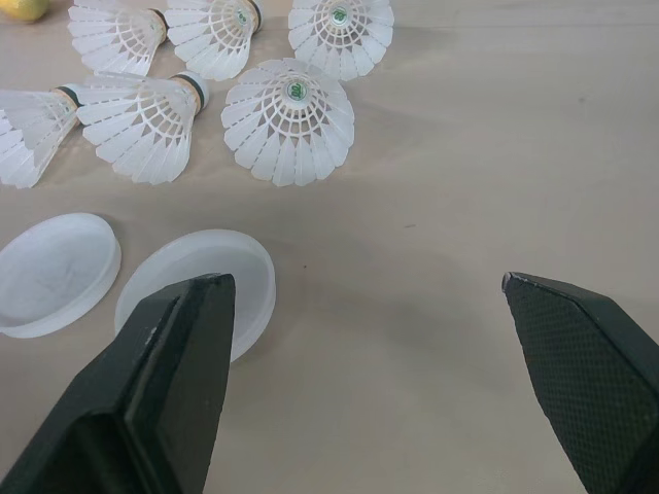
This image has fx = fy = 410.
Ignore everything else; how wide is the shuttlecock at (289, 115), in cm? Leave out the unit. 6.6
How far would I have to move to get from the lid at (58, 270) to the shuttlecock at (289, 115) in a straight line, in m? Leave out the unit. 0.130
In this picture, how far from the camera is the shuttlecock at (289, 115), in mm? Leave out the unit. 199
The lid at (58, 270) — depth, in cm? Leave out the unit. 18.2
